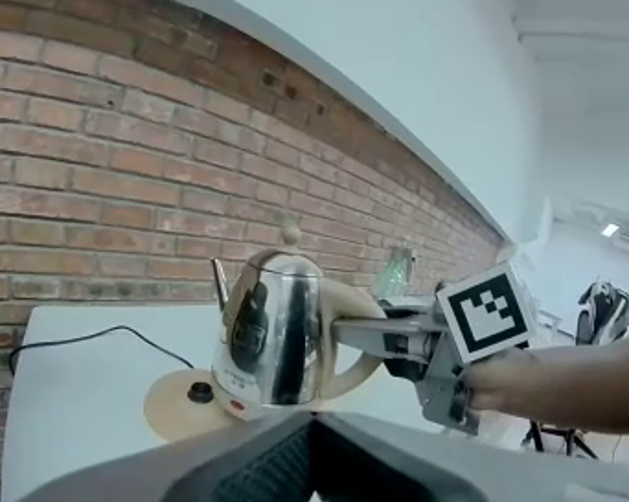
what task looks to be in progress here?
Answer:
A hand-held gripper is grasping the kettle by its handle, seemingly to lift it or set it down.
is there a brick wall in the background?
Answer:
Yes, there is.
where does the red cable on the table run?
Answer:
The cable is black, not red, and it runs across the left side of the table toward the round base.
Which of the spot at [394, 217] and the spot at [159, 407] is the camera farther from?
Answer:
The spot at [394, 217]
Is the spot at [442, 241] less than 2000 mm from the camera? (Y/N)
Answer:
Y
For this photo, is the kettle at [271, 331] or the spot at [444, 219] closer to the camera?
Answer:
The kettle at [271, 331]
